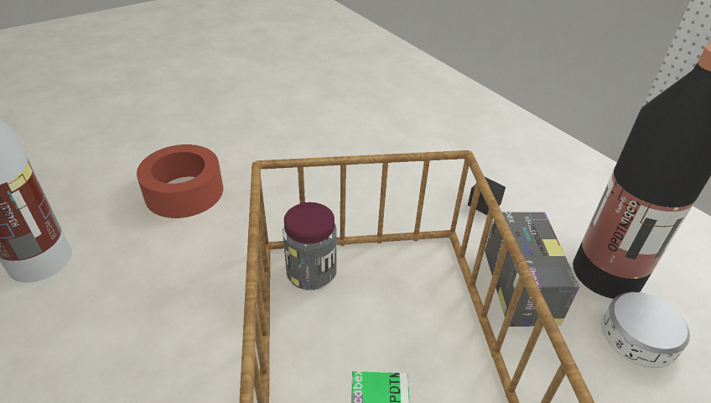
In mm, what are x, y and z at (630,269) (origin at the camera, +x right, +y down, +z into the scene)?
(326, 80, 614)

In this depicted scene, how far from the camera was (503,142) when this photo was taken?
2.979 feet

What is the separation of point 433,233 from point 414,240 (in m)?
0.028

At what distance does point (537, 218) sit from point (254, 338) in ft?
1.300

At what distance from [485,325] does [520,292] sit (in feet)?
0.366

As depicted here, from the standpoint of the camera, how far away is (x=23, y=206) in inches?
23.09

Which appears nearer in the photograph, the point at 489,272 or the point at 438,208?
the point at 489,272

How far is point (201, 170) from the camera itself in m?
0.795

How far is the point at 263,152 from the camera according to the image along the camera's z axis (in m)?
0.867

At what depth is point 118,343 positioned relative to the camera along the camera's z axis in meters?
0.585

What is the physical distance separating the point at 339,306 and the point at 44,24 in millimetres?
1086

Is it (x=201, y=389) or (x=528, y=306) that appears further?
(x=528, y=306)

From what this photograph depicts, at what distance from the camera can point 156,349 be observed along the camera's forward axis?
22.84 inches

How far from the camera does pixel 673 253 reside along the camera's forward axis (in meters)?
0.713

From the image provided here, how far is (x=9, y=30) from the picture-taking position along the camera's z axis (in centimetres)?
120.2

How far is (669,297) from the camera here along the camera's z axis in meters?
0.655

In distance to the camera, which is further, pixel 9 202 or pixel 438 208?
pixel 438 208

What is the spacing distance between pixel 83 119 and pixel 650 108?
886 mm

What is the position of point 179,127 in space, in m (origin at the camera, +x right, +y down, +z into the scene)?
(-0.312, -0.132, 0.918)

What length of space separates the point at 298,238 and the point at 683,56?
1212 mm

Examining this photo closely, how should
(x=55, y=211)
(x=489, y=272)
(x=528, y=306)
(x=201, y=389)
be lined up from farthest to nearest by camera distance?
(x=55, y=211), (x=489, y=272), (x=528, y=306), (x=201, y=389)

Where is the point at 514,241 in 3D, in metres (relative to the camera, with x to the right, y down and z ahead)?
(0.158, 0.040, 0.515)

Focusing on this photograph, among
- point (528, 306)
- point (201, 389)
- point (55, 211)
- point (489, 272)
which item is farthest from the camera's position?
point (55, 211)
